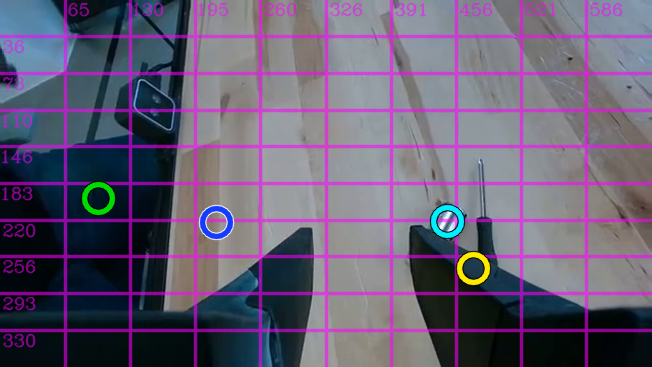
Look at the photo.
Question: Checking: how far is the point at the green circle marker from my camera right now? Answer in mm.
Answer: Around 646 mm.

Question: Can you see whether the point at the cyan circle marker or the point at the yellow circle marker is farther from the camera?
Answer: Looks like the point at the cyan circle marker.

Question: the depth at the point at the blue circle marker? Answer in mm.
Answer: About 278 mm from the camera.

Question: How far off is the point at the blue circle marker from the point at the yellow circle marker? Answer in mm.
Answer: The distance is about 242 mm.

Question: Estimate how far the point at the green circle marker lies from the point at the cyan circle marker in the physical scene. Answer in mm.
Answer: Somewhere around 692 mm.

